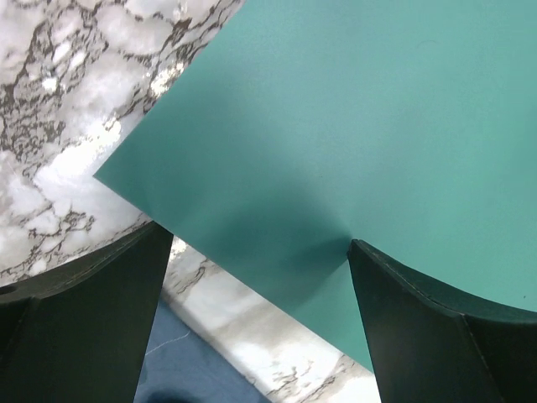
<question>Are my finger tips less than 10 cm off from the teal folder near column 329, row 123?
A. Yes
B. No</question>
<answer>A</answer>
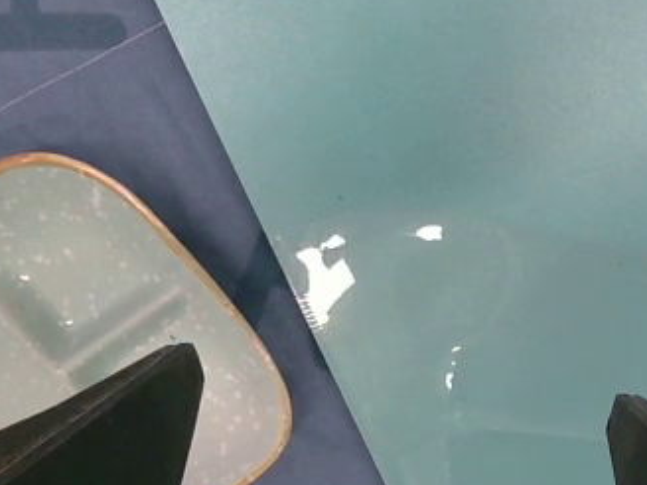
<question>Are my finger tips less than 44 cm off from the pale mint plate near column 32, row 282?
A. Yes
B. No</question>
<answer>A</answer>
